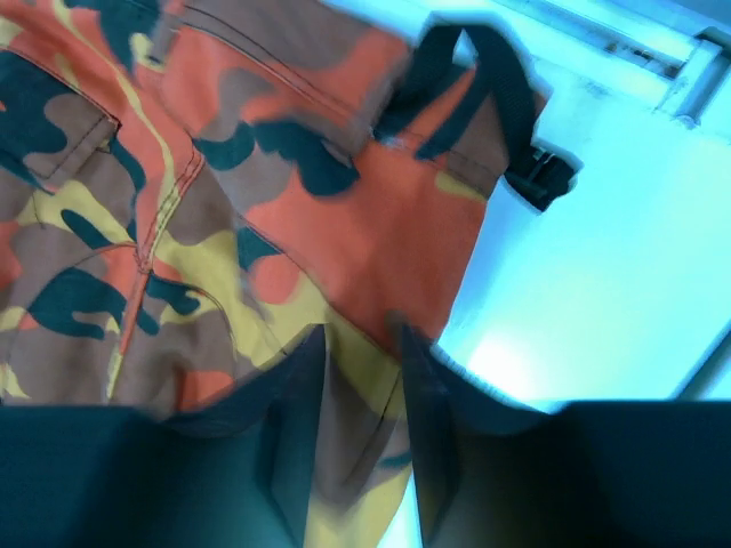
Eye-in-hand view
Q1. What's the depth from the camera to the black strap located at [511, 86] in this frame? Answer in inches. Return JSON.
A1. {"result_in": 7.5}

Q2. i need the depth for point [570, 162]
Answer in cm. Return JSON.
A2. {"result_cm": 21.4}

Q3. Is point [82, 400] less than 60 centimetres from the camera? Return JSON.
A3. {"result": true}

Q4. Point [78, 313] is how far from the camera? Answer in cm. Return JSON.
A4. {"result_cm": 24.4}

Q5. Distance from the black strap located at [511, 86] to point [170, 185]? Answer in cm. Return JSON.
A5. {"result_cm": 16.8}

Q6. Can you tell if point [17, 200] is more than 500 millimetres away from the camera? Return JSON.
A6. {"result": false}

